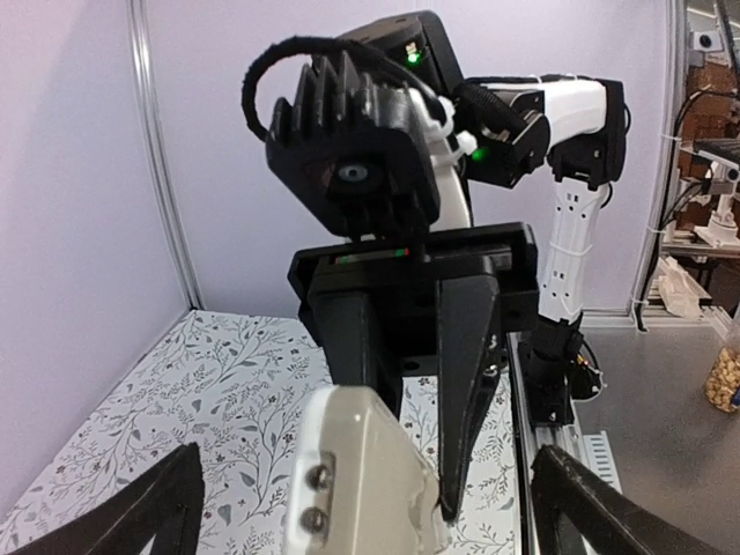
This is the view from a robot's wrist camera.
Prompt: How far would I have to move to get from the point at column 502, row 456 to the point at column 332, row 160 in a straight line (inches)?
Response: 20.1

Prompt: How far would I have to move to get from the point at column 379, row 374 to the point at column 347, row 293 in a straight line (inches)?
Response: 1.3

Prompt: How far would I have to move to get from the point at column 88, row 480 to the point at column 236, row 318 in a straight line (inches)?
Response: 18.6

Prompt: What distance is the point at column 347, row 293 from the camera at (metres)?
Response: 0.145

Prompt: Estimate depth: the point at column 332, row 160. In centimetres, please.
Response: 9.1

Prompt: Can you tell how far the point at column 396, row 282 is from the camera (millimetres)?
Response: 139

